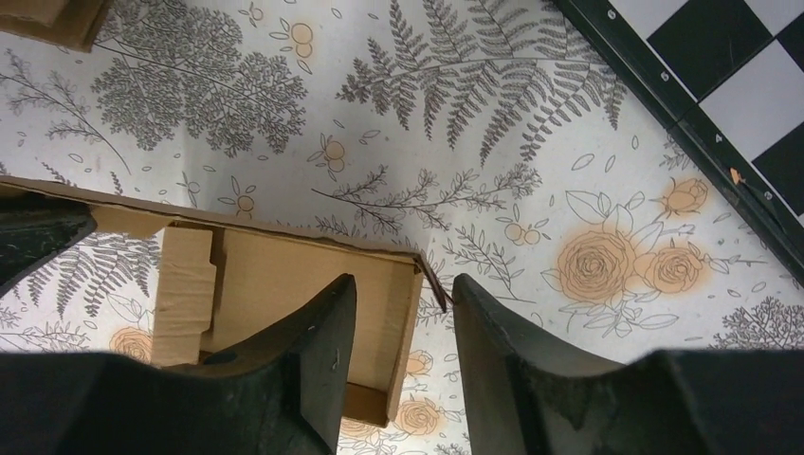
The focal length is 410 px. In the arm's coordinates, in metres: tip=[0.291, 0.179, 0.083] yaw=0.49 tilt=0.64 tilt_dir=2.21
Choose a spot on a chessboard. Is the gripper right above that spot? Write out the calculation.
Chessboard: pixel (704, 56)
Spot straight below the gripper: (421, 230)
Error right in the image: about 0.122 m
Error up in the image: about 0.084 m
Image right, in the arm's axes = (cos(yaw), sin(yaw)) = (cos(0.49), sin(0.49)) = (0.882, 0.471)
Image up, in the arm's axes = (-sin(yaw), cos(yaw)) = (-0.471, 0.882)
Move = error right * image right + error up * image up = 0.122 * (0.882, 0.471) + 0.084 * (-0.471, 0.882) = (0.068, 0.132) m
Target = tip + move = (0.291, 0.179) + (0.068, 0.132) = (0.359, 0.311) m
Distance to move = sqrt(0.068^2 + 0.132^2) = 0.148 m
Lined up (within 0.02 m)? 0.148 >= 0.02, so no
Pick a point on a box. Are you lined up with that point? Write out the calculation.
Box: pixel (244, 267)
Spot straight below the gripper: (421, 230)
Error right in the image: about -0.101 m
Error up in the image: about -0.022 m
Image right, in the arm's axes = (cos(yaw), sin(yaw)) = (cos(0.49), sin(0.49)) = (0.882, 0.471)
Image up, in the arm's axes = (-sin(yaw), cos(yaw)) = (-0.471, 0.882)
Move = error right * image right + error up * image up = -0.101 * (0.882, 0.471) + (-0.022) * (-0.471, 0.882) = (-0.079, -0.067) m
Target = tip + move = (0.291, 0.179) + (-0.079, -0.067) = (0.212, 0.112) m
Distance to move = sqrt((-0.079)^2 + (-0.067)^2) = 0.104 m
Lined up (within 0.02 m)? 0.104 >= 0.02, so no
